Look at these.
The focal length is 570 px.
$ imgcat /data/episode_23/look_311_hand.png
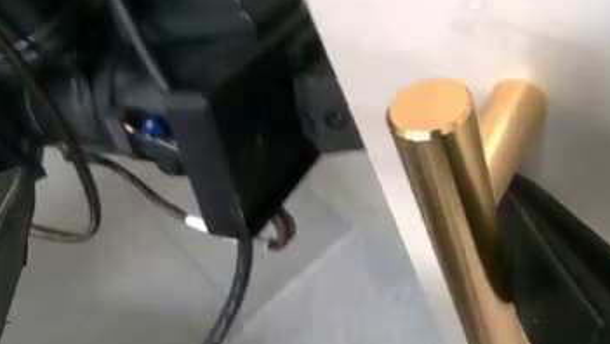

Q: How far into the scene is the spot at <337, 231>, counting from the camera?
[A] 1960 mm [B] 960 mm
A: B
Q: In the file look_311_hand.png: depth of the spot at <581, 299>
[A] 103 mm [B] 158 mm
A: A
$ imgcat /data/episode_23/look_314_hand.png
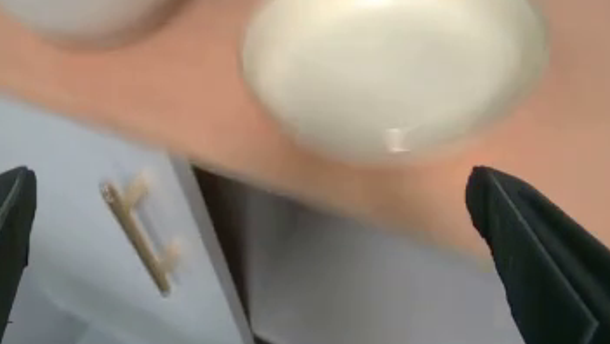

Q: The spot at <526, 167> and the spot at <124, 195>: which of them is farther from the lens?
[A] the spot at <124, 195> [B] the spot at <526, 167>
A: A
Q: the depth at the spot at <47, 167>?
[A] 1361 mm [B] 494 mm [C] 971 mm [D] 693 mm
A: B
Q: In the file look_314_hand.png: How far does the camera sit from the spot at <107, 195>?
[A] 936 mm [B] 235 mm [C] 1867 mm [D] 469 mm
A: D
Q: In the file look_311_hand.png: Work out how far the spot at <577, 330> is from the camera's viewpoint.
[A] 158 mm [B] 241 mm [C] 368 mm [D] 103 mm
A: D
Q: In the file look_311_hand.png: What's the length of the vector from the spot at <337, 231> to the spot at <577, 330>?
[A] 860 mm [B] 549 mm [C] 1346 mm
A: A
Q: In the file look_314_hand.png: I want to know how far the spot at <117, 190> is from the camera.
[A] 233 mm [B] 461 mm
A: B
